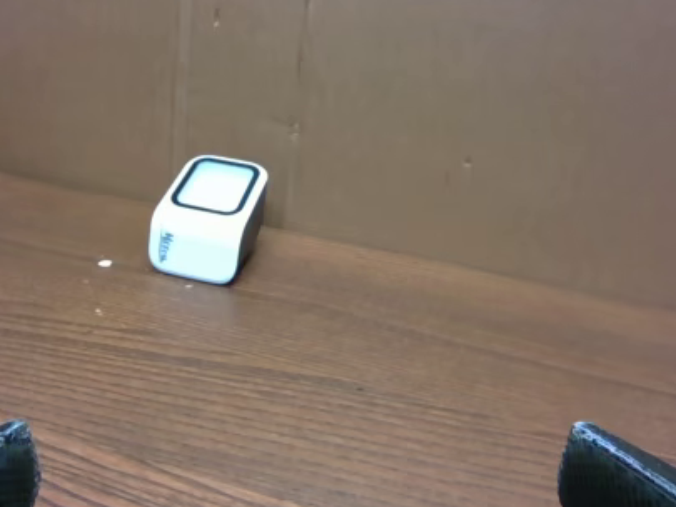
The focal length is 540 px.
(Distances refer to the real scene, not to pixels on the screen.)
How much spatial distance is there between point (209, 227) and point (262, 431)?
21.3 centimetres

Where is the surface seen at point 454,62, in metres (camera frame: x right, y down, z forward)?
(0.119, -0.196, 0.566)

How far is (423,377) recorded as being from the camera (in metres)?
0.433

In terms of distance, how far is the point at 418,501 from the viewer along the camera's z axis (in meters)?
0.322

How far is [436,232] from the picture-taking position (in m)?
0.634

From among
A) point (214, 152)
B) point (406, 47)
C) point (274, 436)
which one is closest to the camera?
point (274, 436)

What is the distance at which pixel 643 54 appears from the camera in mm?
537

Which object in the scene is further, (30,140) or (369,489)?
(30,140)

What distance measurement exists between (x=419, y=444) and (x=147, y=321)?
0.236 m

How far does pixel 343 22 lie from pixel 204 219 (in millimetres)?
257

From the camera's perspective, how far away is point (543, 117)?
1.873ft

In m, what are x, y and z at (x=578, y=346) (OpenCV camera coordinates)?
(0.221, 0.086, 0.517)

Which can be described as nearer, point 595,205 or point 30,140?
point 595,205

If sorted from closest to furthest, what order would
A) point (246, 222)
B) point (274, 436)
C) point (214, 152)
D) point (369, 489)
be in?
point (369, 489)
point (274, 436)
point (246, 222)
point (214, 152)

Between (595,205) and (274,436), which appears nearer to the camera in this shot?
(274,436)

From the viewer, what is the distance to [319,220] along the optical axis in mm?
653

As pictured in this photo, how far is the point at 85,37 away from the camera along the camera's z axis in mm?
620

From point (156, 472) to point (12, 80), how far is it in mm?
583

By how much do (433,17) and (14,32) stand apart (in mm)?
502

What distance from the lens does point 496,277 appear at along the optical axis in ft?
2.058

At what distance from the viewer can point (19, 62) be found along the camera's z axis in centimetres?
64.5

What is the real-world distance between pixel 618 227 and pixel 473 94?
211 mm

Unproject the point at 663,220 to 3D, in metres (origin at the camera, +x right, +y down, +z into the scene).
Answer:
(0.338, -0.034, 0.589)
